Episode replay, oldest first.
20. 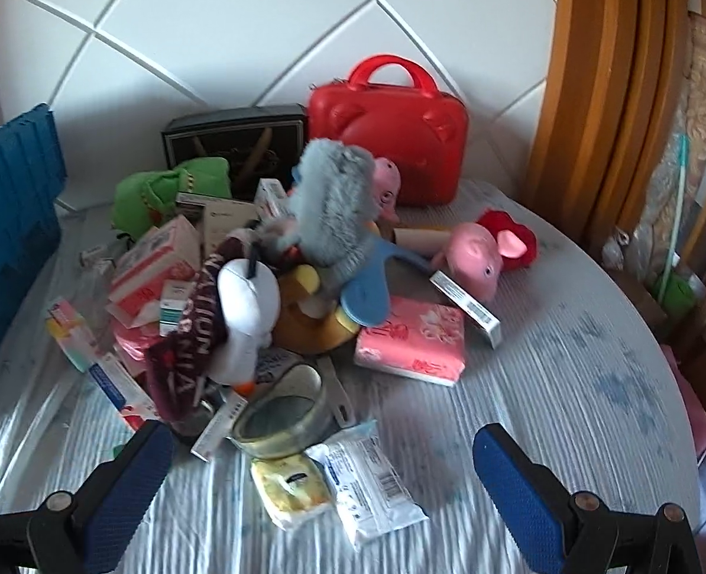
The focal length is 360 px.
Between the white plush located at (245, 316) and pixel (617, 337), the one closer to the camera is the white plush located at (245, 316).
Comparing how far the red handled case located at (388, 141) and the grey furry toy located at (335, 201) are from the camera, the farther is the red handled case.
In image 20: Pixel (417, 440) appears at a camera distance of 0.349 m.
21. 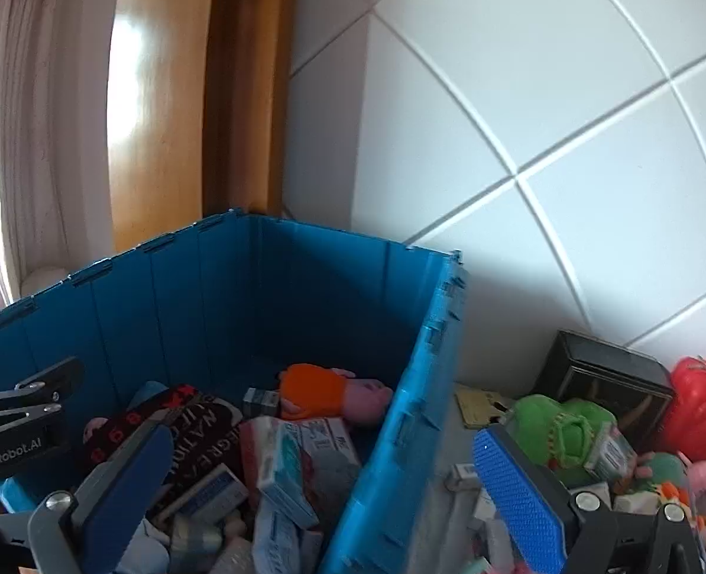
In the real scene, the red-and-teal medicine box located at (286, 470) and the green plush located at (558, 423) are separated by 0.431 m, point to point.
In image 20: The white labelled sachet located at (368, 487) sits 0.287 m from the camera.
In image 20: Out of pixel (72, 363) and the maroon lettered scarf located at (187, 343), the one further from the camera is pixel (72, 363).
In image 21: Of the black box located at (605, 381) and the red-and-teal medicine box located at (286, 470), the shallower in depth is the red-and-teal medicine box.
